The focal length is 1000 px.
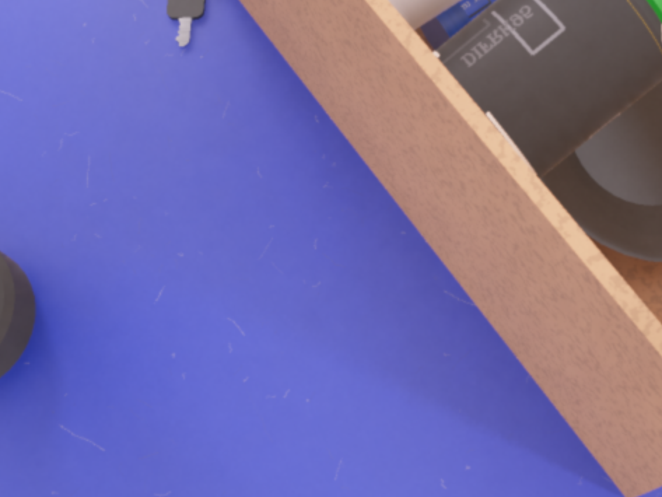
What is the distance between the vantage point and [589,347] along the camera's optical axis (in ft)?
1.21

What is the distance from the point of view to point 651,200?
0.52 metres

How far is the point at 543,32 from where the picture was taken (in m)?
0.42

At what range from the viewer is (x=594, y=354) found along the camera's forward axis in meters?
0.37

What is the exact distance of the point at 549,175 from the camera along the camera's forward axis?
501 millimetres

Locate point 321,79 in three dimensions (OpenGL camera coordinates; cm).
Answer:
(-0.5, 8.9, -52.5)

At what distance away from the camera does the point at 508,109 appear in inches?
16.87

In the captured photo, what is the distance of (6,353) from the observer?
1.767ft

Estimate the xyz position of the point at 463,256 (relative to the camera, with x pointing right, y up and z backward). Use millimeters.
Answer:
(64, -4, -479)

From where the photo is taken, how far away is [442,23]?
1.761 feet

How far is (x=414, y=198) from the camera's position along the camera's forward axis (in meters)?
0.50
